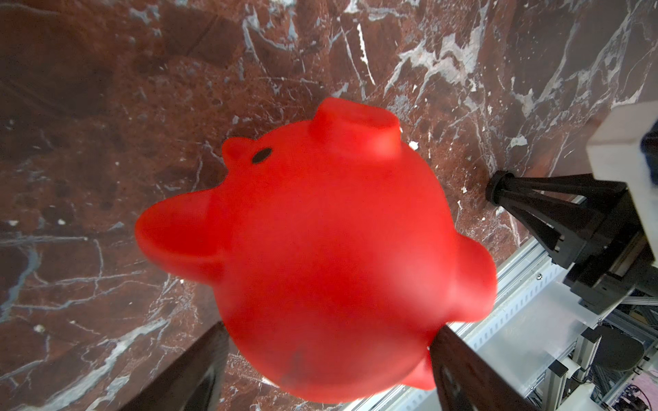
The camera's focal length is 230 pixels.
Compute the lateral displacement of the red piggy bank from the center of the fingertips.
Left by 0.2 cm
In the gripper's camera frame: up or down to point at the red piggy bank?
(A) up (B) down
A
